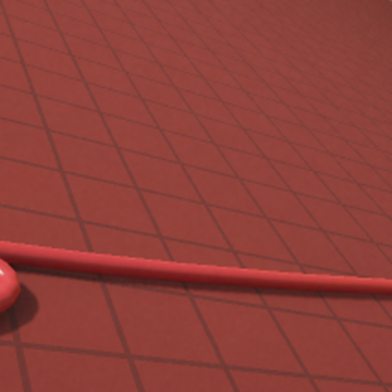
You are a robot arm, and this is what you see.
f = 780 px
From the lens, the point at x=266, y=11 is about 569 millimetres away.
Given the point at x=330, y=124 and the point at x=144, y=174, the farther one from the lens is the point at x=330, y=124.
The point at x=314, y=113 sits 383 millimetres from the camera.
Taking depth into account, the point at x=314, y=113 and the point at x=266, y=113 are 46 millimetres apart.
The point at x=330, y=124 lies at a distance from the point at x=266, y=11 of about 215 millimetres.
Along the camera's viewing axis, the point at x=266, y=113 is 347 millimetres out.
